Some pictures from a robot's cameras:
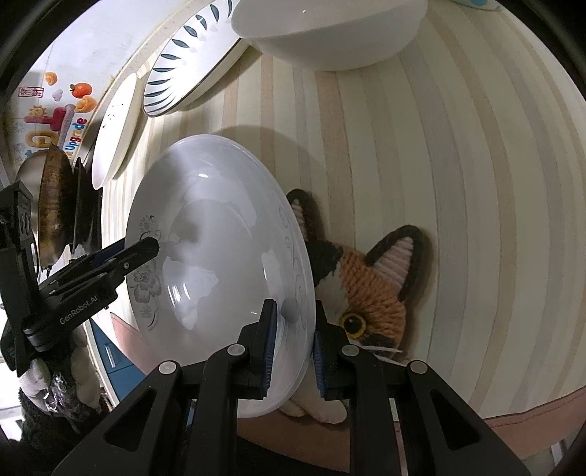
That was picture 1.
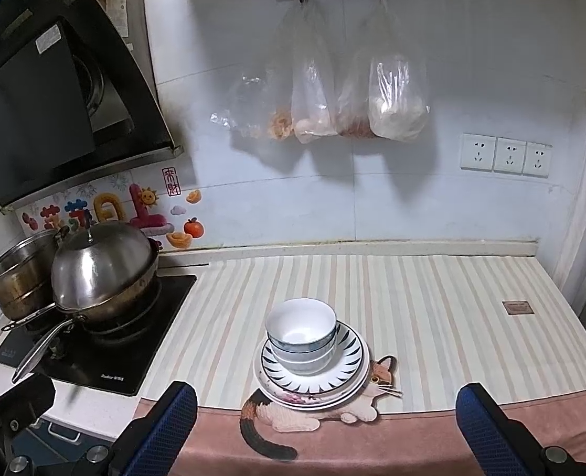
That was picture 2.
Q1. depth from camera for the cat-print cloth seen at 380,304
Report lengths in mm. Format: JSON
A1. {"estimate_mm": 680}

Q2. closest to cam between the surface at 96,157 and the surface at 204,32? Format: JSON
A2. {"estimate": "surface at 204,32"}

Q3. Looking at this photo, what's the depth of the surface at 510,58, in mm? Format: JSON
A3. {"estimate_mm": 538}

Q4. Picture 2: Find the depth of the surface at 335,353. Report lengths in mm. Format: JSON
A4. {"estimate_mm": 553}

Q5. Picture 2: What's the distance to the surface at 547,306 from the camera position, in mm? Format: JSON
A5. {"estimate_mm": 589}

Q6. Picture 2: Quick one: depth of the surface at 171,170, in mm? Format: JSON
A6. {"estimate_mm": 804}

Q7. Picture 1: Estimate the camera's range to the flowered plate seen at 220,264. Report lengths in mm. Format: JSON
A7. {"estimate_mm": 154}

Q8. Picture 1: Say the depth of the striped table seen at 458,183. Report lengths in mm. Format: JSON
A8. {"estimate_mm": 89}

